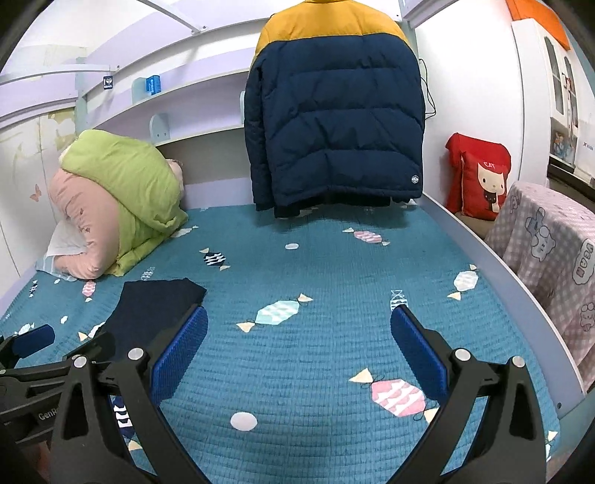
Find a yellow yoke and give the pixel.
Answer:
(331, 22)

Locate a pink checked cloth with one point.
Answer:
(550, 253)

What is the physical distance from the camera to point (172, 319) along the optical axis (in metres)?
0.442

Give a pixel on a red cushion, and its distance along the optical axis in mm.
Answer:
(478,179), 802 mm

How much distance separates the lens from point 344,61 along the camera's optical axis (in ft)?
1.690

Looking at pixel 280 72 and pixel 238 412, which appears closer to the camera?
pixel 238 412

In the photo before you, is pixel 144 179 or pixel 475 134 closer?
pixel 144 179

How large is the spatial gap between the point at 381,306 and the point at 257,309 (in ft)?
0.932

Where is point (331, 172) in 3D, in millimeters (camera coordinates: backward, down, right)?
(-714, -226, 110)

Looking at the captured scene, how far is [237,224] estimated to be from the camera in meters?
0.921

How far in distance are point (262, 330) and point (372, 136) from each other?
600mm

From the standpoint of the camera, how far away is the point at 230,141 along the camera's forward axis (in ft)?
3.143

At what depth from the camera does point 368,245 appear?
706 mm

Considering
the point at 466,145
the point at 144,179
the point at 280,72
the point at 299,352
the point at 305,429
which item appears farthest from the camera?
the point at 466,145

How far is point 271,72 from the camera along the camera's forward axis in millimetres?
517

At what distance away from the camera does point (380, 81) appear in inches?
20.36

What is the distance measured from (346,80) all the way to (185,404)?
2.870ft

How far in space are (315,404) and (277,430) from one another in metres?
0.076

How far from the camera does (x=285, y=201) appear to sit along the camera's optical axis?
2.323ft

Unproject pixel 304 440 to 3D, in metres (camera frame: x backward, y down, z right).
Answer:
(-0.247, 0.293, 0.010)
